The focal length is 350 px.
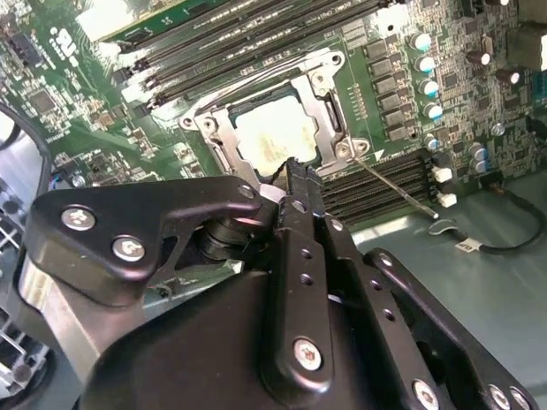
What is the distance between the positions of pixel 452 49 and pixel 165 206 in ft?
0.607

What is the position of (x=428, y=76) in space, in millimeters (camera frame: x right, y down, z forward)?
(88, -74, 199)

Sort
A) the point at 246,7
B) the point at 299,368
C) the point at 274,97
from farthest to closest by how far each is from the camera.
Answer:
the point at 274,97 → the point at 246,7 → the point at 299,368

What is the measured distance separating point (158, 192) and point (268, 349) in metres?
0.049

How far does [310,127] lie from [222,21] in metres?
0.075

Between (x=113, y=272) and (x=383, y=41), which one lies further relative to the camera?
(x=383, y=41)

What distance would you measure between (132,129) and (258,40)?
0.094 metres

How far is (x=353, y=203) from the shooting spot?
24.0 cm

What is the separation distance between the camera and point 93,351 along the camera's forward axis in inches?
2.39

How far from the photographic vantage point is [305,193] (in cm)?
13.7

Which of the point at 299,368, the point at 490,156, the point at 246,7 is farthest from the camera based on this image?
the point at 490,156

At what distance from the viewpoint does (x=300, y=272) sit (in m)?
0.084

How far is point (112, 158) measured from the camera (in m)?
0.224

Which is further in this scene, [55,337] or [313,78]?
[313,78]

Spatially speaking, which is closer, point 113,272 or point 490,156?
point 113,272

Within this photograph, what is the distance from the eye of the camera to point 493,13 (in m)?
0.183

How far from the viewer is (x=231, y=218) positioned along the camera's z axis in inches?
4.12

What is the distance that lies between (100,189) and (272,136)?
14.0 cm

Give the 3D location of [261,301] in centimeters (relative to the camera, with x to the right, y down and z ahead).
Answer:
(-0.3, 2.2, 7.8)

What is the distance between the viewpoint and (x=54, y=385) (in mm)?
250

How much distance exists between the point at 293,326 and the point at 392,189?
188 millimetres

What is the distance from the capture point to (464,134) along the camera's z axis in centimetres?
21.8

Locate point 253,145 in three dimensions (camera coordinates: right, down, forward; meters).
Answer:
(-0.012, -0.036, 0.212)
